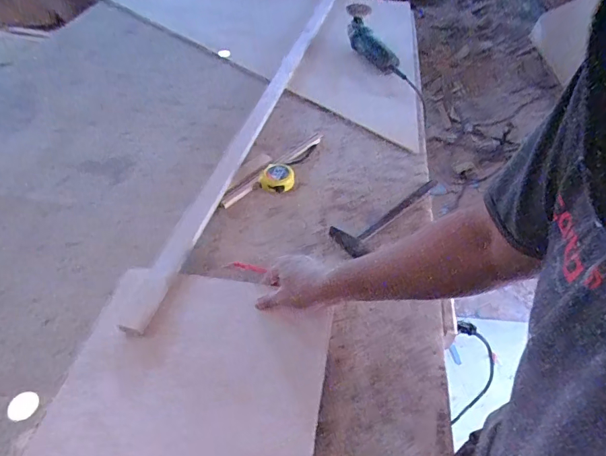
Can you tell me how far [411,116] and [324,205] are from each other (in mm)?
600

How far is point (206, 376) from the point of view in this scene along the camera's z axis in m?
0.59

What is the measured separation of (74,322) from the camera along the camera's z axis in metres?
0.66

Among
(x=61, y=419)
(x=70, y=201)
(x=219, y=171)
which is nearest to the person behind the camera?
(x=61, y=419)

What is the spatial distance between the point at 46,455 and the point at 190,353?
0.20 m

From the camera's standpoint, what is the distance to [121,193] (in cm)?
91.6

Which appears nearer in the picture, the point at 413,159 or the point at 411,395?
the point at 411,395

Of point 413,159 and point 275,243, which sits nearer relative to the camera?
point 275,243

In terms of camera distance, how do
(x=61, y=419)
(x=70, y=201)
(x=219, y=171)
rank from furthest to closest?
(x=219, y=171), (x=70, y=201), (x=61, y=419)

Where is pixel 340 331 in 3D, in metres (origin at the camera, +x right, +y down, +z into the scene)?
(0.058, 0.160, 0.660)

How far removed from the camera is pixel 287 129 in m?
1.04

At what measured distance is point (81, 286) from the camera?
0.70 meters

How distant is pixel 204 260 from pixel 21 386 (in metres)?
0.31

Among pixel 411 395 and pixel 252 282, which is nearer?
pixel 411 395

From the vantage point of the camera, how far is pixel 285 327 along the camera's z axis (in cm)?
65.0

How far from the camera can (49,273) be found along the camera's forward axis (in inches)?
28.35

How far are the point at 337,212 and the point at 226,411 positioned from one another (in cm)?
42.3

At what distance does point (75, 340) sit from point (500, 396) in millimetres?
1213

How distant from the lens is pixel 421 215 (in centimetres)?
82.9

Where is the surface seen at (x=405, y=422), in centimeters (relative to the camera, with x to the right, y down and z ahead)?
(13.7, 26.1, 57.2)

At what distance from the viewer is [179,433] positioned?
54.1 cm

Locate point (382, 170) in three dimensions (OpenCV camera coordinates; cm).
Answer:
(17.4, -12.6, 93.1)

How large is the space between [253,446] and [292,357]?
0.13 m
